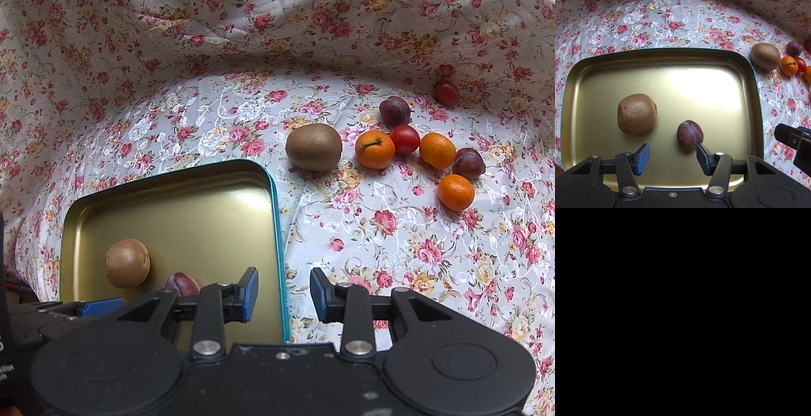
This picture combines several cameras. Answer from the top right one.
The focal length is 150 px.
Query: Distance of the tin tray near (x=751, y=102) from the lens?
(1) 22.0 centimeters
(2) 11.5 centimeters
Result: 1
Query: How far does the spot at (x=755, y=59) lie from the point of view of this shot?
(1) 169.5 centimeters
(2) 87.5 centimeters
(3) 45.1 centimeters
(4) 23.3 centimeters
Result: 4
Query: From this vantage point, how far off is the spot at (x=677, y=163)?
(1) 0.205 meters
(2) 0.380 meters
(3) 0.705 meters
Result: 1
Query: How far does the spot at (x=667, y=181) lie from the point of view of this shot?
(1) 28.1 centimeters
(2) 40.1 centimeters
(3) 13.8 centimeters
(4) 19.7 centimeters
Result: 4
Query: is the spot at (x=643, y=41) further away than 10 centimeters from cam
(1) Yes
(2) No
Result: 1
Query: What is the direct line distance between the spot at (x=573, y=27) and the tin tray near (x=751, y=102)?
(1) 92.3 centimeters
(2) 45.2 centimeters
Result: 2
